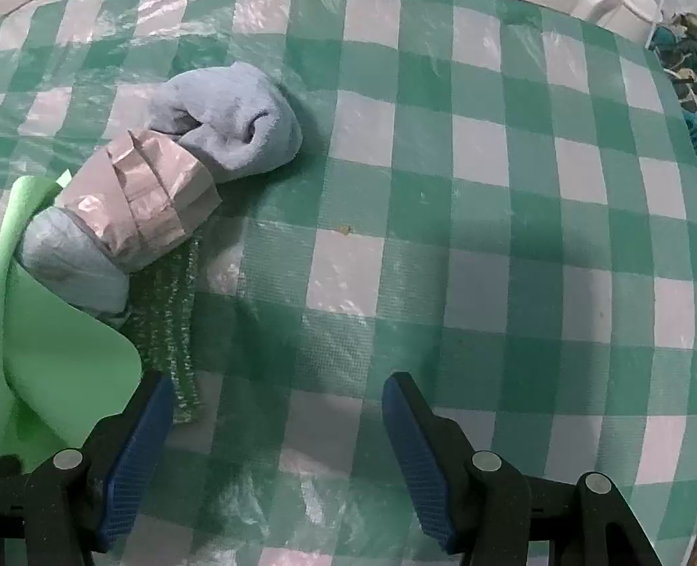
The camera's distance to the green checked table seen at x=494, y=258 comes out to 178 millimeters.
By my estimate, the blue-grey towel seen at x=229, y=120 is 136 millimeters from the camera.
The green sparkly scourer seen at x=168, y=339 and the light green cloth seen at x=44, y=352 differ in depth, and the closer of them is the light green cloth.
The camera sees the surface at x=600, y=448 at a depth of 159 millimeters.
By my estimate, the surface at x=384, y=481 is 154 millimeters from the camera.
The distance of the green checked table seen at x=494, y=258 from the green sparkly scourer seen at x=168, y=339 is about 146 millimeters.
